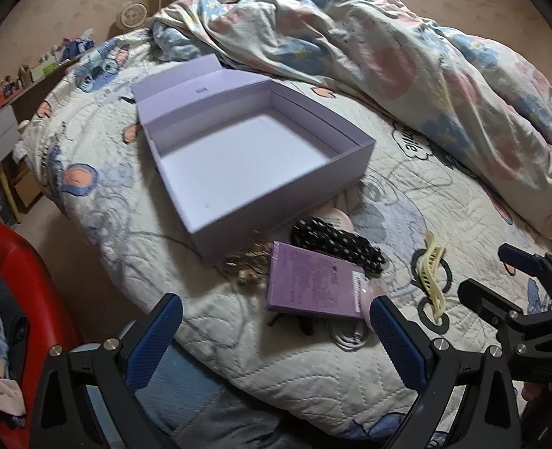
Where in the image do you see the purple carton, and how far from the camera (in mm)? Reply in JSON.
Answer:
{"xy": [314, 281], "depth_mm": 169}

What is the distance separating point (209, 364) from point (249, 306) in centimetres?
6.9

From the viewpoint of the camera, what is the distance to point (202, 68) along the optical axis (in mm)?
436

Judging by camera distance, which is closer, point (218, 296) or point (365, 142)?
point (218, 296)

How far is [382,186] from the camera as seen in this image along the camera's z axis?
0.955 feet

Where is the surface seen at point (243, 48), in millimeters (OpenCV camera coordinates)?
(-85, -465, 465)

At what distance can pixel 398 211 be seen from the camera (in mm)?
271

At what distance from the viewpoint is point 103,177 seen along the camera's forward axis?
0.26 meters

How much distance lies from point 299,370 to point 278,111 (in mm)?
377

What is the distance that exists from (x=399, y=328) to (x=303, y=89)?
48.2cm

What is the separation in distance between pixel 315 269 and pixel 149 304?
15.6 centimetres

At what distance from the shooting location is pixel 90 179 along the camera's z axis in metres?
0.25

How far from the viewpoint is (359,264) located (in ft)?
0.66

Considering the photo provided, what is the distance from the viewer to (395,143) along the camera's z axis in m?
0.36

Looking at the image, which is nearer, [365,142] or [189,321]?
[189,321]

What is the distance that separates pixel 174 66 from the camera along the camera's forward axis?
0.41m

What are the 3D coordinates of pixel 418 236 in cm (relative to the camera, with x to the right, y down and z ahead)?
(18.6, 1.4, 25.5)

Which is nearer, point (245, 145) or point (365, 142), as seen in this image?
point (365, 142)

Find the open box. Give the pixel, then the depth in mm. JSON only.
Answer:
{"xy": [260, 157], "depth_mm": 295}
